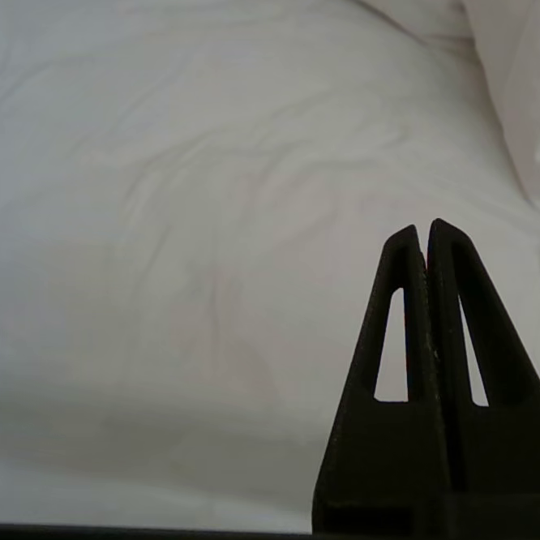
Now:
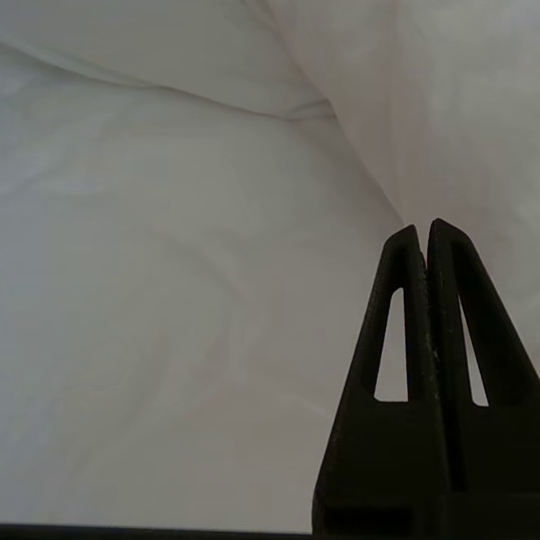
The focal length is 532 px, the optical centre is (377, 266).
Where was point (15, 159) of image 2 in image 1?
[264, 3]
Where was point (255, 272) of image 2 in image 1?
[400, 110]
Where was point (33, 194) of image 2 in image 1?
[275, 25]
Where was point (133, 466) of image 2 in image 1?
[327, 169]
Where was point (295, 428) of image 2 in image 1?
[414, 185]
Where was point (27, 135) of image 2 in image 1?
out of view
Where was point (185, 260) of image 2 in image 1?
[361, 90]
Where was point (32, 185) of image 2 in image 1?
[274, 20]
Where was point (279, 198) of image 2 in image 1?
[418, 80]
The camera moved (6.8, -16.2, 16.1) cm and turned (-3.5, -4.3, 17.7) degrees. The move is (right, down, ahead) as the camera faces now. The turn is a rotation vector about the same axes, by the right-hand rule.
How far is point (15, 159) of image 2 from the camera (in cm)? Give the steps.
Match in image 1: (264, 3)
Lens distortion: small
Without the rotation = (264, 3) rotated by (3.5, 4.3, -17.7) degrees = (222, 9)
Disparity in x = 222 - 15 = 207 px
Pixels from centre = 222 - 377 = -155 px
Depth = (focal length * move right - pixels from centre * move ahead) / disparity = (532 * 6.8 - (-155) * 16.1) / 207 = (3617.6 - (-2495.5)) / 207 = 6113.1 / 207 = 29.5 cm
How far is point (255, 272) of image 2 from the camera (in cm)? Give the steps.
Match in image 1: (400, 110)
Lens distortion: small
Without the rotation = (400, 110) rotated by (3.5, 4.3, -17.7) degrees = (386, 68)
Disparity in y = 68 - 272 = -204 px
Pixels from centre = 68 - 266 = -198 px
Depth = (focal length * move down - pixels from centre * move ahead) / disparity = (532 * (-16.2) - (-198) * 16.1) / (-204) = (-8618.4 - (-3187.8)) / (-204) = -5430.6 / (-204) = 26.6 cm
